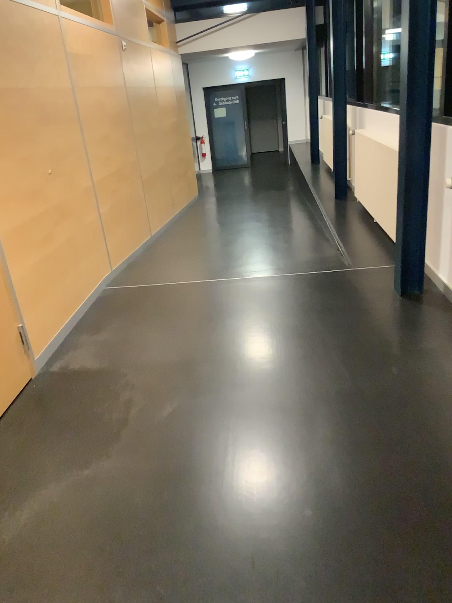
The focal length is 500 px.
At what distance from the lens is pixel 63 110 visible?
360 cm

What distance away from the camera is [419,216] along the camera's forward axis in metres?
3.24

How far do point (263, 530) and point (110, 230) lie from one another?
3.27 metres

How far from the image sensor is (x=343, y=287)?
12.0 ft

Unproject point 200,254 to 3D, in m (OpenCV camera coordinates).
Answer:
(-0.24, -0.39, 4.82)

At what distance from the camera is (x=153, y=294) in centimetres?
393

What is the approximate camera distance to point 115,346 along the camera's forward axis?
315 centimetres

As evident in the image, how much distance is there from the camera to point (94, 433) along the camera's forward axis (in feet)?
7.66

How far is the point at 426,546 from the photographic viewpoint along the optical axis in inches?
62.7

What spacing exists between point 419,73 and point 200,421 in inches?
91.7

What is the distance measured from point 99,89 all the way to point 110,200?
3.22 ft

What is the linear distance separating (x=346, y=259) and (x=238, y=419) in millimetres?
2330

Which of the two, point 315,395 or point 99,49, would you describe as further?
point 99,49

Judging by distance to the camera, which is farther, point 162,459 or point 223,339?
point 223,339

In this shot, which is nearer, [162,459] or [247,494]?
[247,494]

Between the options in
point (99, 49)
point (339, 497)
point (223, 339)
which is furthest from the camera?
point (99, 49)

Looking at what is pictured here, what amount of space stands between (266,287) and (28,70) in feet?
7.04

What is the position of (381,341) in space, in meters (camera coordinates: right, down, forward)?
(0.89, 0.26, 2.83)

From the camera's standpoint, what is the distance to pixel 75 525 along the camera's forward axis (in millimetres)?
1821

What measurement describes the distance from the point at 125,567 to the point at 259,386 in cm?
114

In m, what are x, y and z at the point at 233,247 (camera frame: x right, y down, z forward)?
(0.08, -0.47, 4.94)

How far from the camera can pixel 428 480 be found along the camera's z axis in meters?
1.84

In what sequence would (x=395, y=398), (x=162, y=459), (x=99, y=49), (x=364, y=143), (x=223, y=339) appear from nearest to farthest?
(x=162, y=459), (x=395, y=398), (x=223, y=339), (x=99, y=49), (x=364, y=143)
